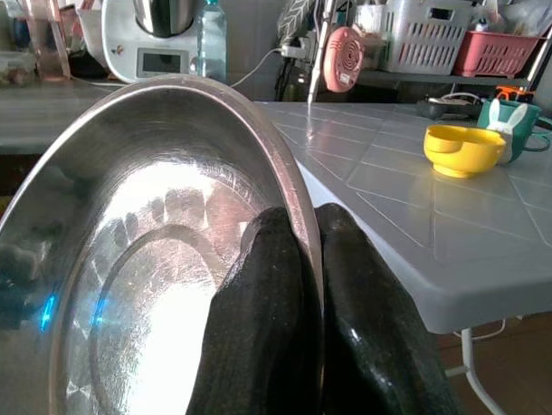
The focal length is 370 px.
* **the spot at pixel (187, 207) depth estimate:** 15 centimeters
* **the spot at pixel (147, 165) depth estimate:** 16 centimeters
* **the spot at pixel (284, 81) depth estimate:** 119 centimeters
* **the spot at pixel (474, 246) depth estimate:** 37 centimeters
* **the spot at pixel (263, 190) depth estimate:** 12 centimeters
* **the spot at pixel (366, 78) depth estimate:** 102 centimeters
